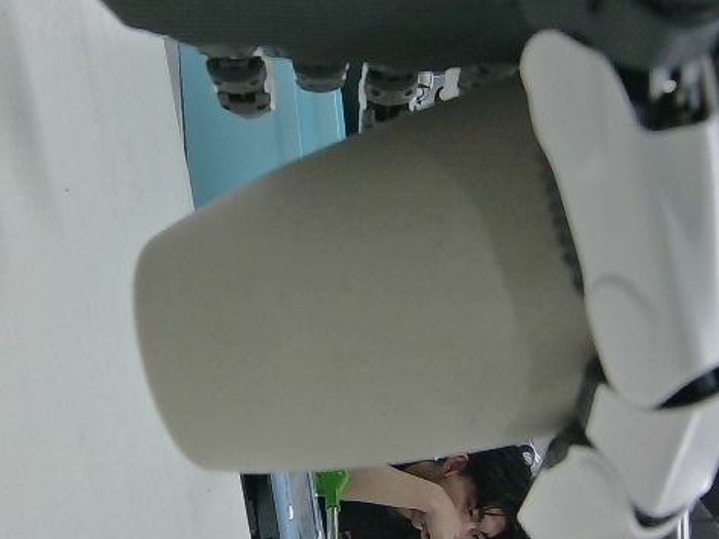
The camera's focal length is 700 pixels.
Q1. Quick check: how far is the surface at 642,272 from the surface at 289,211?
A1. 2.3 inches

Q2. From the camera, how far is the surface at 601,506?
A2. 4.1 inches

Q3. depth check: the surface at 517,0 vs the surface at 608,524, which is farther
A3. The surface at 608,524

Q4. Note to self: check how much farther the surface at 289,211 is from the camera than the surface at 239,17.
A4. 1.2 inches

Q5. Roughly how much farther back than the surface at 642,272 is the surface at 84,116?
A5. 10.5 inches

Q6. Distance from the surface at 84,116 to the surface at 608,524?
A6. 12.6 inches

